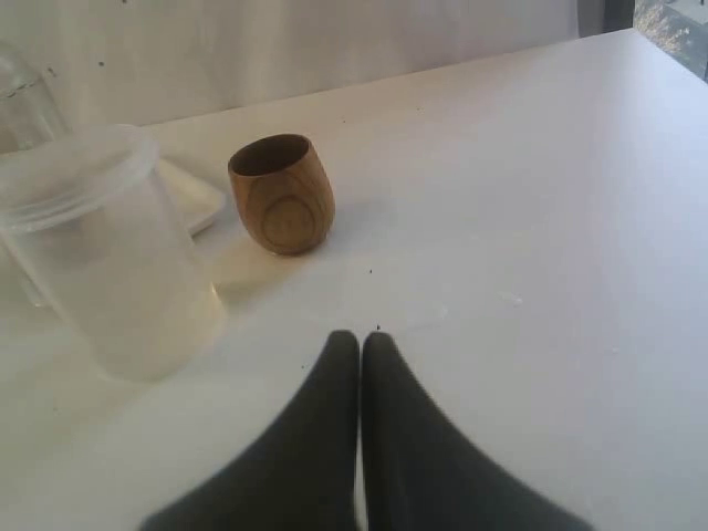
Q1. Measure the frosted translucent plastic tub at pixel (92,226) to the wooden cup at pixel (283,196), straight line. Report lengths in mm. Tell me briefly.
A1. About 147 mm apart.

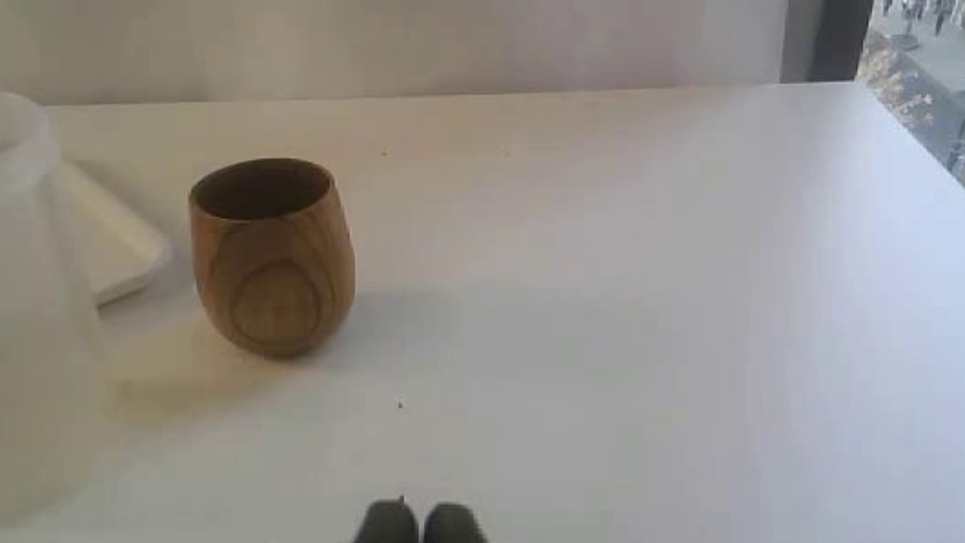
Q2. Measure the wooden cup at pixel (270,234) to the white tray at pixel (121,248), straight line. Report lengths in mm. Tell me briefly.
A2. About 203 mm apart.

